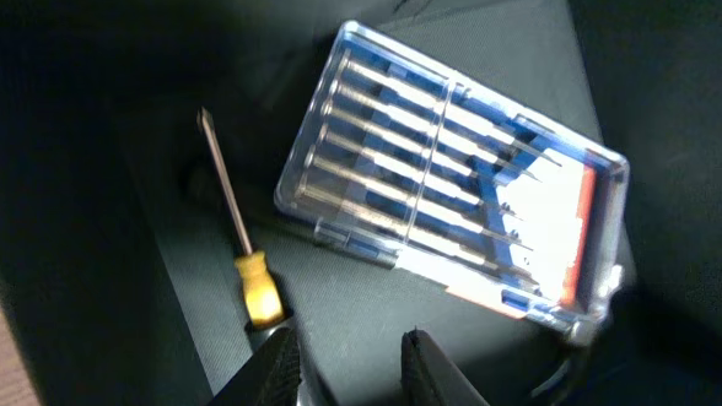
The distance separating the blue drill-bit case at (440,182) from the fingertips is 0.07 metres.
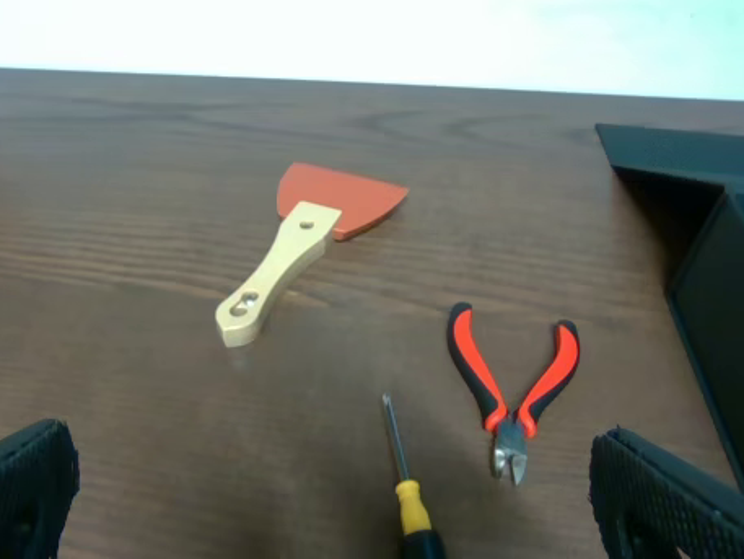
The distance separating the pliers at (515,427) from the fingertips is 0.19 metres.
